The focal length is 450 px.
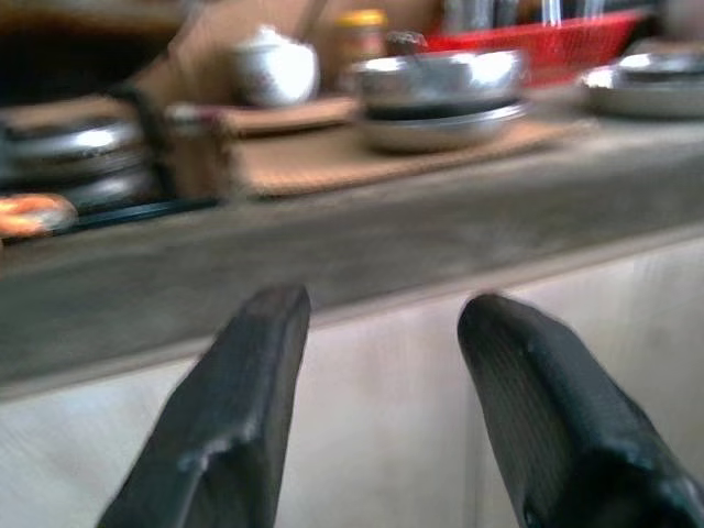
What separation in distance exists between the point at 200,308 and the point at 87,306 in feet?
0.227

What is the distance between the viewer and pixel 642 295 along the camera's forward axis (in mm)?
420

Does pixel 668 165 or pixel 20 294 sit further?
pixel 668 165

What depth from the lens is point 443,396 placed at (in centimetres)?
41.3

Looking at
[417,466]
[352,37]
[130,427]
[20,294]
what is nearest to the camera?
[20,294]

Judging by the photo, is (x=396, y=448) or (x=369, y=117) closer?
(x=369, y=117)

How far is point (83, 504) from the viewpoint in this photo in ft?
1.191

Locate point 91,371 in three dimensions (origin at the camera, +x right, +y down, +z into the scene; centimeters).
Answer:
(-18.1, 7.4, 31.0)

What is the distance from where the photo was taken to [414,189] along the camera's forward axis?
0.319 meters

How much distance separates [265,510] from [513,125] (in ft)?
1.322

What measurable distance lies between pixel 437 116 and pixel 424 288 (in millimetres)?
136

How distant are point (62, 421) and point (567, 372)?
0.367m

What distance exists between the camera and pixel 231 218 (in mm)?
300

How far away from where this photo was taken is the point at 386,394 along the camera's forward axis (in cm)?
39.3

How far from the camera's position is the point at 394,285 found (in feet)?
1.126

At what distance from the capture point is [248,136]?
49.5 cm

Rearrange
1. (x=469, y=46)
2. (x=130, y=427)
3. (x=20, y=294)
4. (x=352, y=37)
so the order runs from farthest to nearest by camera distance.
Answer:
(x=352, y=37), (x=469, y=46), (x=130, y=427), (x=20, y=294)

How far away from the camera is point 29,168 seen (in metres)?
0.445

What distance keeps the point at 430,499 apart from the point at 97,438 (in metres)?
0.335

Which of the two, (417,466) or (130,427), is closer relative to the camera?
(130,427)

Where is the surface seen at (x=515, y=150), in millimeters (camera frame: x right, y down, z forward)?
(128, -91, 357)

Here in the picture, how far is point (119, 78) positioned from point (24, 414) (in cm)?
30.9

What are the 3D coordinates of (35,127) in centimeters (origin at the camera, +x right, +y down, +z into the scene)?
(-32.4, -14.0, 45.5)
